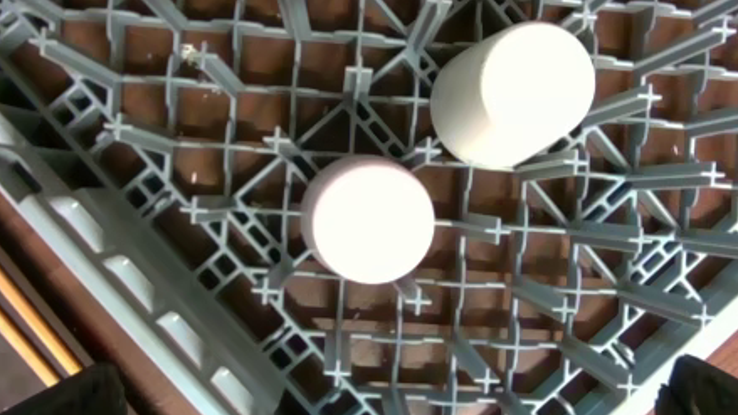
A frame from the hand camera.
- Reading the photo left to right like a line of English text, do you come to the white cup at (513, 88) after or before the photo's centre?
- after
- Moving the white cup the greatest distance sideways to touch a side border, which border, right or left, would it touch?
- left
